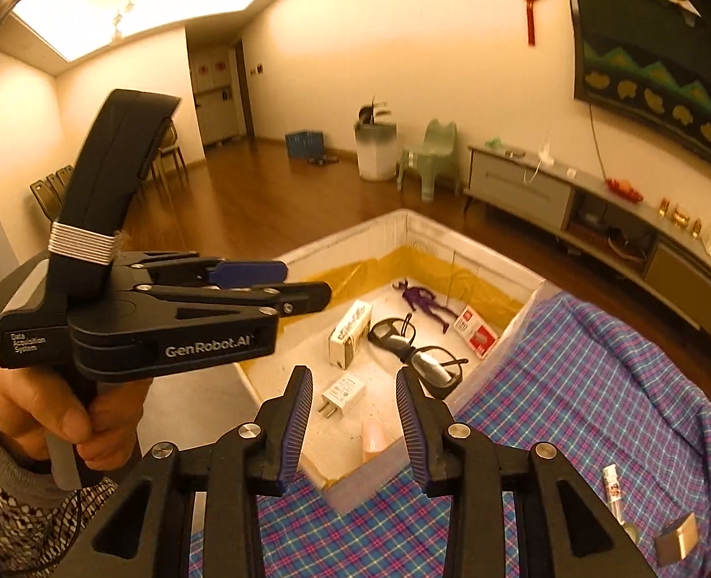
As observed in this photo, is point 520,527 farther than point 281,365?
No

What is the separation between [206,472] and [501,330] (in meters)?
0.384

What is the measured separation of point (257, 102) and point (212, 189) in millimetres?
2502

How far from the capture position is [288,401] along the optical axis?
91 mm

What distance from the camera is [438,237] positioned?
0.388 metres

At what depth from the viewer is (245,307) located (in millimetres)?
116

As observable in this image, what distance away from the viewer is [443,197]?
1.939m

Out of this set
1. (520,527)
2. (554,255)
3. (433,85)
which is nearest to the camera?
(520,527)

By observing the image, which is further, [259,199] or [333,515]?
[259,199]

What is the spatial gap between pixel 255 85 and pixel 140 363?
5.178 m

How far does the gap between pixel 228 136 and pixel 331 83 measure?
3.012 meters

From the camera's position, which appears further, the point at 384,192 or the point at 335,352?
the point at 384,192

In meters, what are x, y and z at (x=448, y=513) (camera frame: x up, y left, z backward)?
(-0.210, -0.088, -0.211)

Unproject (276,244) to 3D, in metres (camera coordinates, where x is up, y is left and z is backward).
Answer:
(0.245, 0.431, -1.588)

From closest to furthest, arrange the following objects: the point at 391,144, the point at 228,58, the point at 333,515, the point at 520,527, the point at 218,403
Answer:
1. the point at 520,527
2. the point at 333,515
3. the point at 218,403
4. the point at 391,144
5. the point at 228,58

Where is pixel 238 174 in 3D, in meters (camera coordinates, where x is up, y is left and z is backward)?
(1.215, 1.232, -2.825)

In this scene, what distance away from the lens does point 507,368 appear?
33.6cm

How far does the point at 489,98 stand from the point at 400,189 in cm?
93.2

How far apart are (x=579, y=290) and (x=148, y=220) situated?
3.238 m

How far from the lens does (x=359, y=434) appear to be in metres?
0.289

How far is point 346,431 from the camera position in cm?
29.2

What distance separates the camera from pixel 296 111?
320.6cm

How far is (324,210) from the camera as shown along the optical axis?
1893mm
